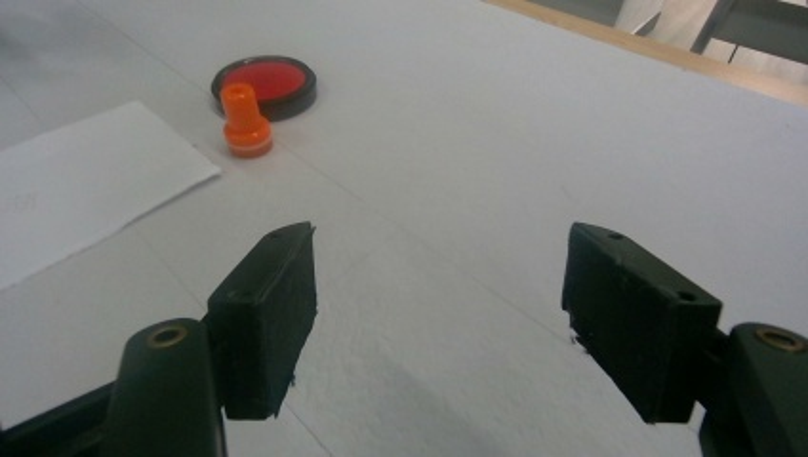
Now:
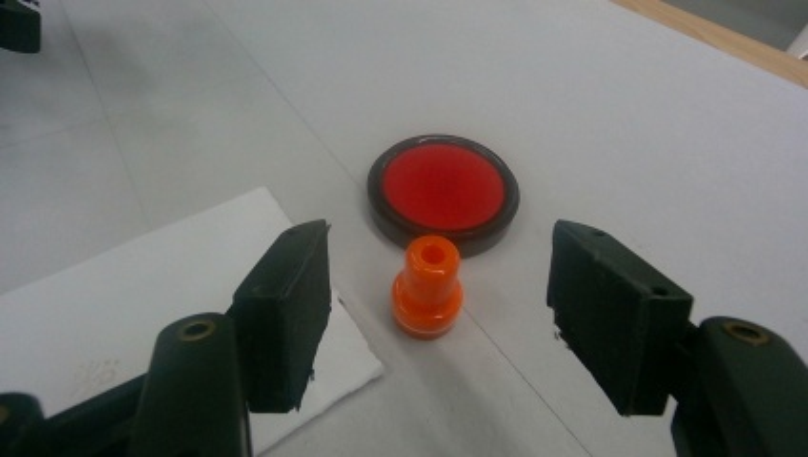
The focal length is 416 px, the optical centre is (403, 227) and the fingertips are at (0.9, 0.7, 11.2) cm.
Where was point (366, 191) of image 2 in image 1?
[211, 92]
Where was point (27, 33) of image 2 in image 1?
out of view
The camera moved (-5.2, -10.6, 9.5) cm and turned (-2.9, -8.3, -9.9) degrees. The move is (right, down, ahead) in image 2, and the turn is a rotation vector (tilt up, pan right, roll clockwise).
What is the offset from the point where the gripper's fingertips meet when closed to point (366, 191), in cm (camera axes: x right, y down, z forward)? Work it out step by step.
In image 1: (211, 92)
Lens distortion: small
With the camera's turn undone = (211, 92) rotated by (2.9, 8.3, 9.9) degrees = (303, 51)
Disparity in y = 51 - 191 = -140 px
Pixels from centre = 51 - 227 = -176 px
Depth = (focal length × move down - pixels from centre × move ahead) / disparity = (416 × (-10.6) - (-176) × 9.5) / (-140) = (-4409.6 - (-1672)) / (-140) = -2737.6 / (-140) = 19.6 cm
Right of the camera = (x - centre x) × depth / focal length = (366 - 403) × 19.6 / 416 = -1.7 cm
Down from the camera = (y - centre y) × depth / focal length = (191 - 227) × 19.6 / 416 = -1.7 cm
From the fingertips = (right, down, depth) - fingertips = (-1.7, -1.7, 19.6) - (0.9, 0.7, 11.2) = (-2.6, -2.4, 8.4) cm
Between the fingers? no
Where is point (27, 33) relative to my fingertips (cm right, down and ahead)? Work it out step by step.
In image 1: out of view, so can't triangulate
Estimated depth ≈ 17.6 cm
Right of the camera = (x - centre x) × depth / focal length = (27 - 403) × 17.6 / 416 = -15.9 cm
Down from the camera = (y - centre y) × depth / focal length = (33 - 227) × 17.6 / 416 = -8.2 cm
From the fingertips = (right, down, depth) - fingertips = (-15.9, -8.2, 17.6) - (0.9, 0.7, 11.2) = (-16.8, -8.9, 6.4) cm
Between the fingers? no
